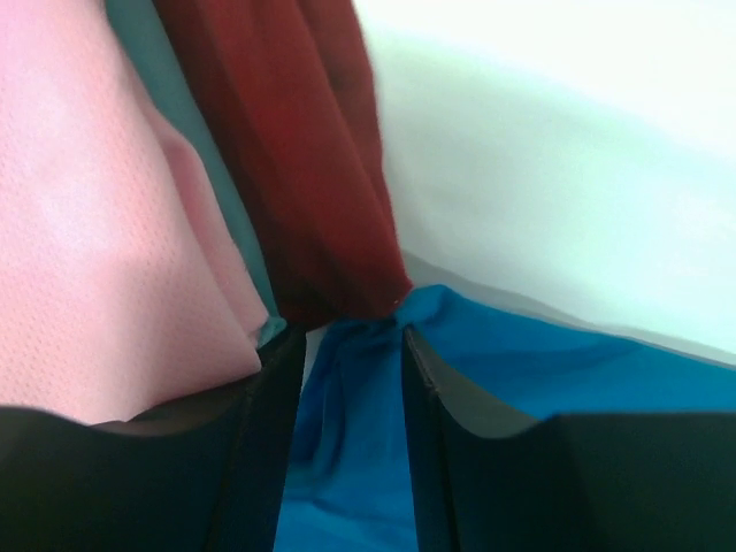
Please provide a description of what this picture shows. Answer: The picture shows two black gripper fingers in front of pink, teal, dark red and blue pieces of fabric, with a plain whitish surface behind them.
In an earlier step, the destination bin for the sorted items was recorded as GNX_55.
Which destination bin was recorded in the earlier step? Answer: The recorded destination bin was GNX_55.
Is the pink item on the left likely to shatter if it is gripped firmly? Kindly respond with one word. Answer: No.
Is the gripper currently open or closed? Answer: The gripper is open.
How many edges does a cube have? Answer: A cube has twelve edges.
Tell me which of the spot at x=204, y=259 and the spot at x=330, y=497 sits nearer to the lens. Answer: Closer: the spot at x=204, y=259
